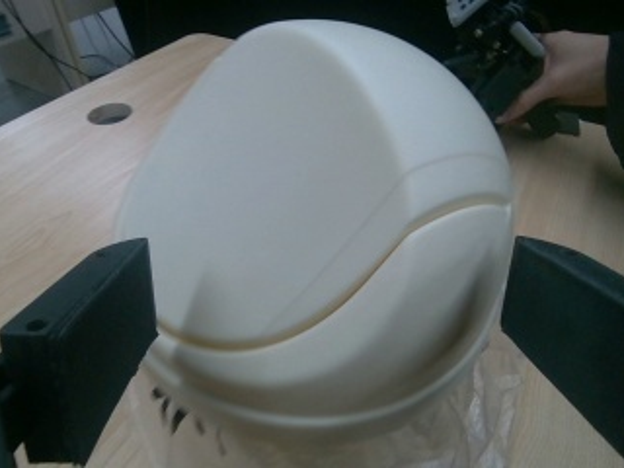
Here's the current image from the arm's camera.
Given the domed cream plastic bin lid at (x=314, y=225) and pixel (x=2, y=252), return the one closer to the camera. the domed cream plastic bin lid at (x=314, y=225)
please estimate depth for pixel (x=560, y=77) 39 centimetres
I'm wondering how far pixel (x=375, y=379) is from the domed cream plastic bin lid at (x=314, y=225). 4 centimetres
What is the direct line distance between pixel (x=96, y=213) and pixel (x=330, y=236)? 30 centimetres
